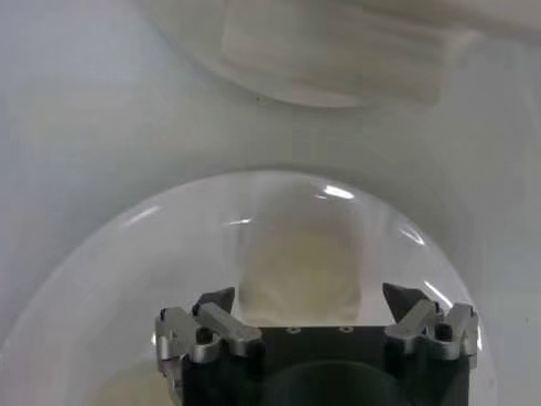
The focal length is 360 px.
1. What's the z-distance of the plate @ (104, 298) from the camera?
21.6 centimeters
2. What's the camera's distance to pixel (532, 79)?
28.4 centimeters
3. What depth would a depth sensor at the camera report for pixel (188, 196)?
21.8 centimeters
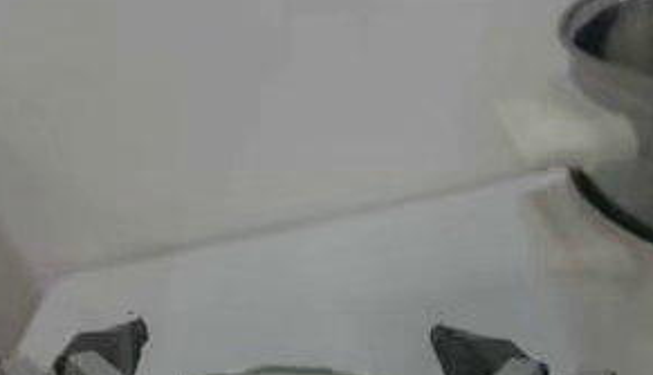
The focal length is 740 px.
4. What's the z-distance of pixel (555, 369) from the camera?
48.0 centimeters
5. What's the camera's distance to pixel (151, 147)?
69.4 centimeters
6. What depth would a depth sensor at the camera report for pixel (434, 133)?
69.7 centimeters
